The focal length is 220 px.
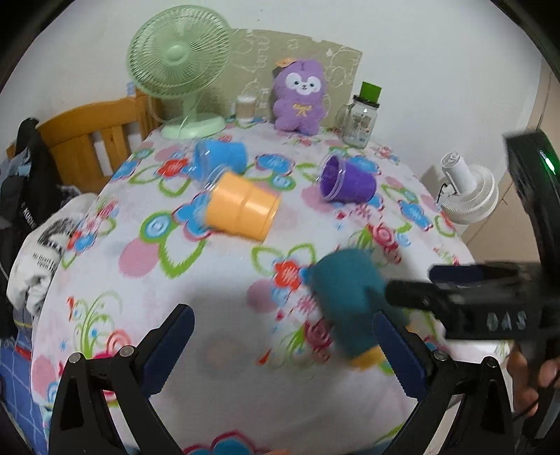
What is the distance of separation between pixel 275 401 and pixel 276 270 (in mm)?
136

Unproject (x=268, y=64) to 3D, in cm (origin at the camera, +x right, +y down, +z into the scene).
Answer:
(-3.7, -49.3, 43.6)

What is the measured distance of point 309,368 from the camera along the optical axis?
16.9 centimetres

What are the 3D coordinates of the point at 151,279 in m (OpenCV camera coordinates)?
(-0.142, 0.038, 0.201)

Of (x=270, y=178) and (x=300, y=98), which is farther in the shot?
(x=300, y=98)

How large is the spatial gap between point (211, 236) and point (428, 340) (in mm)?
295

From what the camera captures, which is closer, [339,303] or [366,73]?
[339,303]

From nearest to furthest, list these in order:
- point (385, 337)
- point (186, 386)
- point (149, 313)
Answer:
1. point (385, 337)
2. point (186, 386)
3. point (149, 313)

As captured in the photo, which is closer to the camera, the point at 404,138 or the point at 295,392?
the point at 295,392

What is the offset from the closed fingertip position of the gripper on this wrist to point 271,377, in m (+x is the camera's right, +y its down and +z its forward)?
(-0.009, 0.079, 0.030)

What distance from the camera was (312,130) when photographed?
506 millimetres

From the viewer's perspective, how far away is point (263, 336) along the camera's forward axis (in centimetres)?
18.5

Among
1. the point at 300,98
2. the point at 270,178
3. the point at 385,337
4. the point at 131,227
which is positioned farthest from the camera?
the point at 300,98

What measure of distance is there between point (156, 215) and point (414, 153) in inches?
34.22

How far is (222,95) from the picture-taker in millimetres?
492

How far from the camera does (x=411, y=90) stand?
1.590 ft

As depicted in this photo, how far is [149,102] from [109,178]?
36.0 centimetres

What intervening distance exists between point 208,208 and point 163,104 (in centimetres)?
53.4

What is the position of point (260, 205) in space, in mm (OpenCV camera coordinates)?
(-23, -41, 221)

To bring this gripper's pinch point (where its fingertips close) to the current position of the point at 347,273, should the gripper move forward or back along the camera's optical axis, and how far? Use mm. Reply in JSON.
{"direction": "forward", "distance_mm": 48}

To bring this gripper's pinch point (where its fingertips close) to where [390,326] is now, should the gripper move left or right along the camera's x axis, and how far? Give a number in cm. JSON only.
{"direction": "right", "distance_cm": 5.2}

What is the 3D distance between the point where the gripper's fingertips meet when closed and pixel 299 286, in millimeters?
97

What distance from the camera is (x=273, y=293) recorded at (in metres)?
0.215

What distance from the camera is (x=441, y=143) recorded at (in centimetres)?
63.1

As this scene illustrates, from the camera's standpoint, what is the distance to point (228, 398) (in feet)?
0.465

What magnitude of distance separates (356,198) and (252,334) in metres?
0.246

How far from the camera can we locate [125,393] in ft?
0.137
